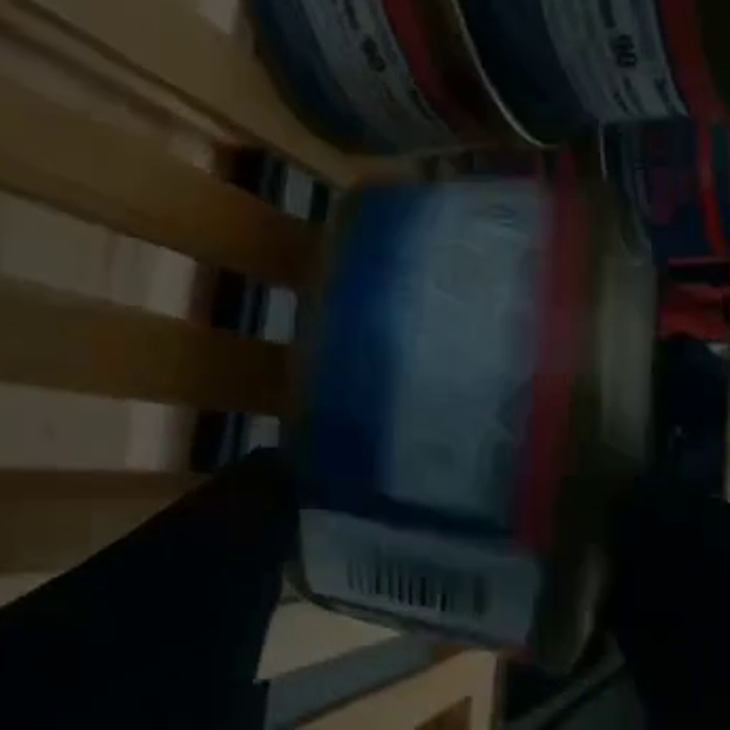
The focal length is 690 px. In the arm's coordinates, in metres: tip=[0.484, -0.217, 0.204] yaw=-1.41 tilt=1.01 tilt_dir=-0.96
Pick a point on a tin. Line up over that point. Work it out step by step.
Tin: at (459, 425)
Going straight down, the gripper lands at: (252, 449)
Gap right in the picture ≈ -0.022 m (measured parallel to the ground, though from here the point appears right of the landing spot)
Gap up in the picture ≈ 0.009 m
Picture right, in the arm's axes = (cos(yaw), sin(yaw)) = (cos(-1.41), sin(-1.41)) = (0.160, -0.987)
Picture up, in the arm's axes = (-sin(yaw), cos(yaw)) = (0.987, 0.160)
Move = gap right × picture right + gap up × picture up = -0.022 × (0.160, -0.987) + 0.009 × (0.987, 0.160) = (0.005, 0.023) m
New position = tip + move = (0.484, -0.217) + (0.005, 0.023) = (0.489, -0.194) m
Distance to move = √(0.005² + 0.023²) = 0.024 m
Lined up to begin with (within 0.02 m)? 0.024 ≥ 0.02, so no
